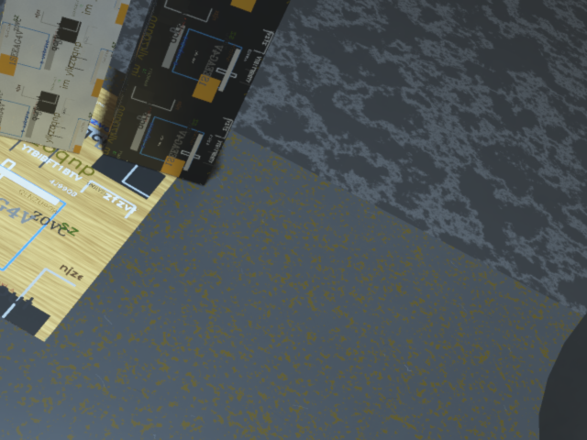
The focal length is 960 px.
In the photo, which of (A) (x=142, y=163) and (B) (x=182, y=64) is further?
(A) (x=142, y=163)

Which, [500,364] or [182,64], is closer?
[182,64]

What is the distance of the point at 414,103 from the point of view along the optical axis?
2.36 meters

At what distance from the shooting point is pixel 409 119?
2301 millimetres

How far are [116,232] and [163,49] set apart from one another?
4.79 inches

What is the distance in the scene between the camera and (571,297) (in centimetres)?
207.7

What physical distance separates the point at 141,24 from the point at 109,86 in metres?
1.47

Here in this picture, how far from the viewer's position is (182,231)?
653 mm

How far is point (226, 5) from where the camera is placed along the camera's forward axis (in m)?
0.59

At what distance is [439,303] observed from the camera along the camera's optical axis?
70.4cm

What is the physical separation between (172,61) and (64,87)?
72mm

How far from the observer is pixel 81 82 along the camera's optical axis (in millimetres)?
620

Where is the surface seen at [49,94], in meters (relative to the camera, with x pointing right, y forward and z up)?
(-0.158, 0.625, 0.081)

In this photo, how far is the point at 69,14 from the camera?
0.58 meters

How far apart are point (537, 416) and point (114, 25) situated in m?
0.38

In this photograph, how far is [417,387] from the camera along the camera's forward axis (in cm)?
64.0

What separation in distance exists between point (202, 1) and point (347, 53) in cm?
183.8

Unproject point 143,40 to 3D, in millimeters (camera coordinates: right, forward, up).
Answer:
(-94, 607, 113)

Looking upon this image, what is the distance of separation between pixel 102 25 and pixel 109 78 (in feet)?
0.47

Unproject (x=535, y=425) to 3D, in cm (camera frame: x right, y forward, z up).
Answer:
(16.5, 65.8, -14.1)
